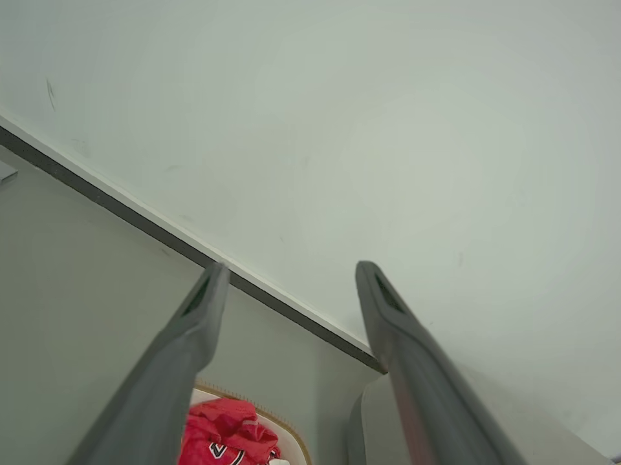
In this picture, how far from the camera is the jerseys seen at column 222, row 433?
Approx. 43.0 centimetres

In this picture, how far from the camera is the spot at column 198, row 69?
Approx. 55.7 centimetres

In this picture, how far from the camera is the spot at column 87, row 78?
Approx. 56.1 centimetres

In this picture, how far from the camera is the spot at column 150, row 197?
Approx. 69.1 centimetres

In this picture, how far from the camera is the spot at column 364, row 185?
Approx. 67.2 centimetres

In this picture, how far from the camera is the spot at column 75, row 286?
Approx. 53.7 centimetres

